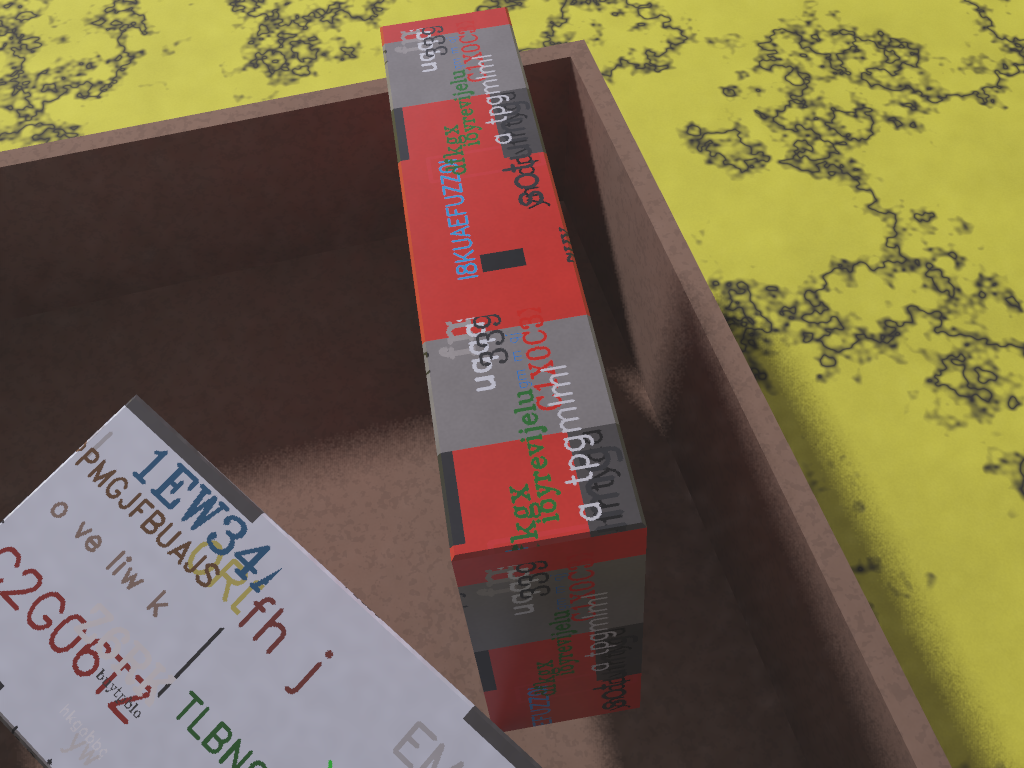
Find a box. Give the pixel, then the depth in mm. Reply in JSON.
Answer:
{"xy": [514, 384], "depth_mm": 227}

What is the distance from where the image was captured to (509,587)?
214mm

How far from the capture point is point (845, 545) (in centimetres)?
35.7

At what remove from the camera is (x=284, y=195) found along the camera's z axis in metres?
0.397

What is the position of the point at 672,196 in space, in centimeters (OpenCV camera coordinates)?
(6.6, -7.7, 44.7)

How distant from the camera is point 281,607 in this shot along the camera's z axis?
0.727ft

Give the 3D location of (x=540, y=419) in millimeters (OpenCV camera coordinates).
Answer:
(6, 7, 221)

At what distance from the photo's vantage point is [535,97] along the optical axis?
39.3cm

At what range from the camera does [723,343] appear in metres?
0.311

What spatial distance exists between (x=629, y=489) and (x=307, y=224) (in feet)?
0.789

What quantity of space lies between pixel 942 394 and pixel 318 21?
32.5 cm

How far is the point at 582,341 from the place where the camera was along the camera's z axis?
23.3cm

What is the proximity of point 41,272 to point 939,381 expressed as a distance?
32.8 cm

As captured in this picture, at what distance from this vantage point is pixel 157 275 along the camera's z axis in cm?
41.1

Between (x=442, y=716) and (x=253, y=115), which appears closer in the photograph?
(x=442, y=716)

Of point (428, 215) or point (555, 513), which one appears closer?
point (555, 513)

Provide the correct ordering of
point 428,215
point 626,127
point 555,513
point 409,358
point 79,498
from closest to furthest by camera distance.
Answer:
point 555,513 → point 79,498 → point 428,215 → point 626,127 → point 409,358

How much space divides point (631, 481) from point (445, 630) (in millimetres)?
148
